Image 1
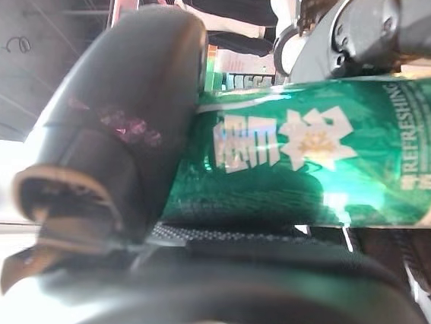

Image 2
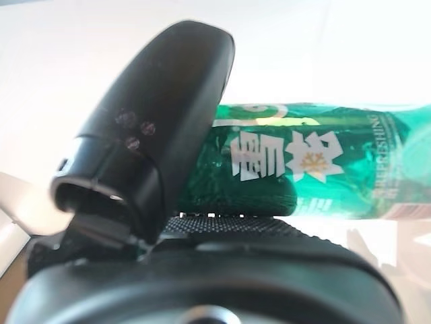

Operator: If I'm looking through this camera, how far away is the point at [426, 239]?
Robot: Roughly 121 mm
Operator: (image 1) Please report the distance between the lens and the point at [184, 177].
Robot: Roughly 75 mm
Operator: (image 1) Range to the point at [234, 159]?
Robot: Roughly 74 mm
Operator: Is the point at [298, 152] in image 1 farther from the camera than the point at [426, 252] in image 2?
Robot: No
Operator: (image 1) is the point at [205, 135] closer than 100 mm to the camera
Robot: Yes
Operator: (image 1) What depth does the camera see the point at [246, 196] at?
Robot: Roughly 76 mm
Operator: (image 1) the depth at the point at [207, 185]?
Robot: Roughly 75 mm
